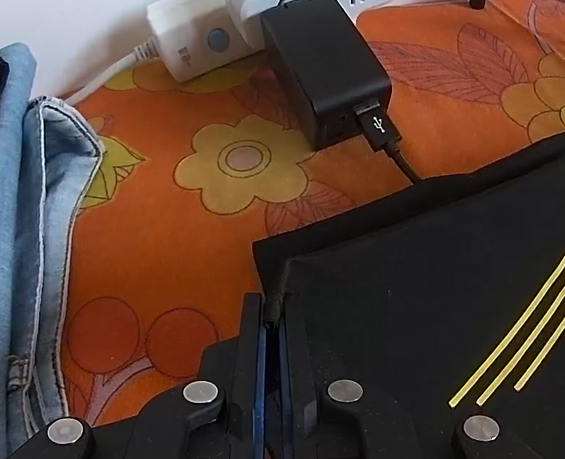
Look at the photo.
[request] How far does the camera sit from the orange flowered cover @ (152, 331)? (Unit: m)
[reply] Around 0.161m.
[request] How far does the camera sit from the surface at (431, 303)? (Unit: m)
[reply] Around 0.138m.
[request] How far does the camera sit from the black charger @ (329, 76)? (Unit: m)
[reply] Around 0.172m.
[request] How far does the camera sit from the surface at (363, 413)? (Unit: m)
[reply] Around 0.072m.
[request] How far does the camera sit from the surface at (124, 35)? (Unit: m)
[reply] Around 0.256m.
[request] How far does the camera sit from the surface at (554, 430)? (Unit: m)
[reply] Around 0.106m.
